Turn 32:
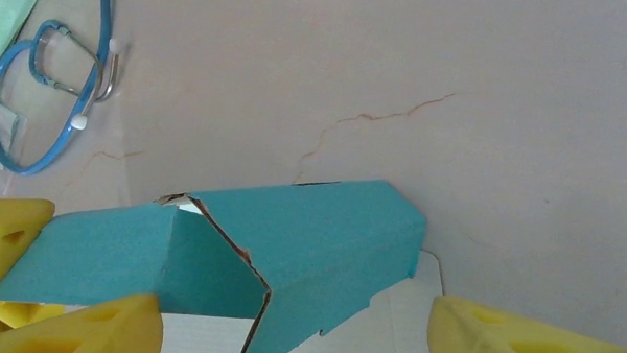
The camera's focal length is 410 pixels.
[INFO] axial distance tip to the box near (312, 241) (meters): 0.023
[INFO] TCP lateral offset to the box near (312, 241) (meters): right 0.005
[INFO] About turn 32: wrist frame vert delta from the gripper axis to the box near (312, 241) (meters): up 0.003
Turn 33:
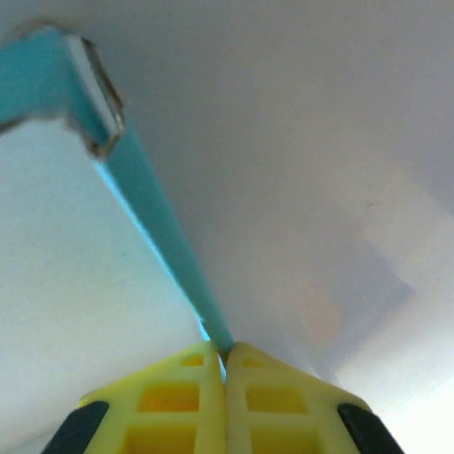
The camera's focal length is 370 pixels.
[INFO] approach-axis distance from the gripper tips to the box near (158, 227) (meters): 0.008
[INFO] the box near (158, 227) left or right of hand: left
